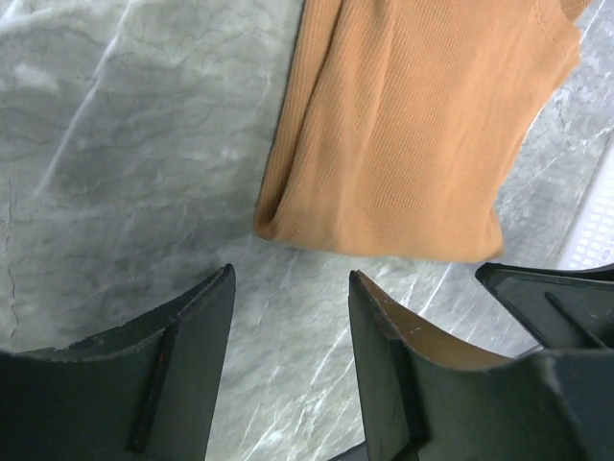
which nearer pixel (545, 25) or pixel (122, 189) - pixel (122, 189)
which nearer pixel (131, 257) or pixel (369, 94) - pixel (131, 257)
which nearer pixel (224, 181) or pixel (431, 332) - pixel (431, 332)
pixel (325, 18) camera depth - 13.7 cm
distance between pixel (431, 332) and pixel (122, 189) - 9.9 cm
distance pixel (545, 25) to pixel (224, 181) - 19.6 cm
